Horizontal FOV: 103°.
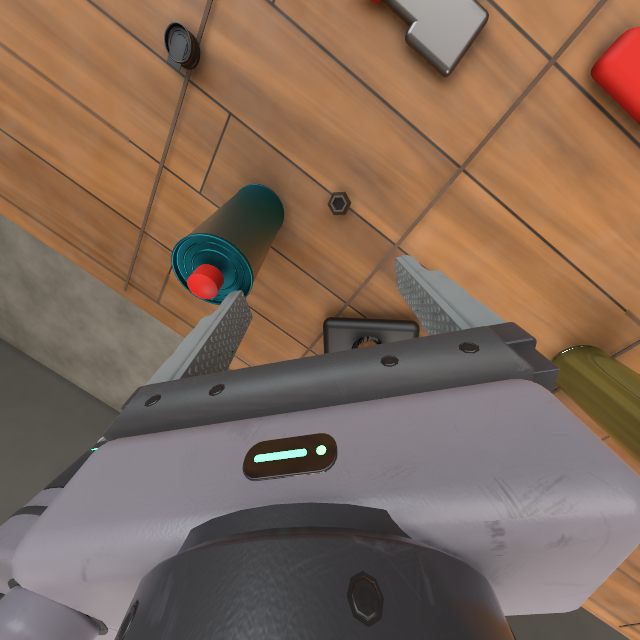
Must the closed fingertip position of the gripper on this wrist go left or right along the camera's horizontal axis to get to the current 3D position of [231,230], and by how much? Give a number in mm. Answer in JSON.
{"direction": "left", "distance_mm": 63}

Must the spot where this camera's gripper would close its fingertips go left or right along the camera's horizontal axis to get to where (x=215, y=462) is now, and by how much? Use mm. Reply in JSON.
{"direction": "left", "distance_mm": 21}

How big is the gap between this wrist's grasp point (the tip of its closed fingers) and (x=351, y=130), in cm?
17.7

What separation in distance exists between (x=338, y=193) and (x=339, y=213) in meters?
0.02

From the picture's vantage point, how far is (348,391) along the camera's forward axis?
2.45 inches

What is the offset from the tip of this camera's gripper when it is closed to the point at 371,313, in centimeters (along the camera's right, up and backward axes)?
(6.6, -1.4, -13.7)

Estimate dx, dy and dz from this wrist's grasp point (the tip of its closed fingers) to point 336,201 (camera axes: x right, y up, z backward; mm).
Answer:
(18, 107, -91)

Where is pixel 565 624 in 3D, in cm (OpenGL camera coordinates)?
(143.7, -178.2, -147.0)

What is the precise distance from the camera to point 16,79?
0.29m

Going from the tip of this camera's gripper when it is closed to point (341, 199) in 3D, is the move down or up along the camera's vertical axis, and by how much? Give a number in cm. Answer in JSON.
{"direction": "up", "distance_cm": 10.9}

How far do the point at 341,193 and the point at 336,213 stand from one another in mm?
20

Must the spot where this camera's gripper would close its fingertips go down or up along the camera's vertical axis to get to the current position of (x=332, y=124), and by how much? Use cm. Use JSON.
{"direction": "up", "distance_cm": 17.0}

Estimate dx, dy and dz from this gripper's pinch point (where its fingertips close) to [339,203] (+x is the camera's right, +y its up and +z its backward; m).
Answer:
(0.022, 0.105, -0.091)

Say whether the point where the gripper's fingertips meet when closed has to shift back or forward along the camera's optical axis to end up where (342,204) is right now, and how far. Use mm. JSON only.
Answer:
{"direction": "forward", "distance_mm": 91}

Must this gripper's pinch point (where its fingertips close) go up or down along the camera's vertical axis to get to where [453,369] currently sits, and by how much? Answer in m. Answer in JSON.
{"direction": "down", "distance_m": 0.035}

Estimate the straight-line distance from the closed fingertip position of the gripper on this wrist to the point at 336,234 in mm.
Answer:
131

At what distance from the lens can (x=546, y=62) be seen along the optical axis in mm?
203

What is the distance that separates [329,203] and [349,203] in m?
0.02

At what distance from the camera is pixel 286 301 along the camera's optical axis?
337 millimetres

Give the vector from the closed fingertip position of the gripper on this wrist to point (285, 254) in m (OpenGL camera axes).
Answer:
(-0.042, 0.058, -0.126)
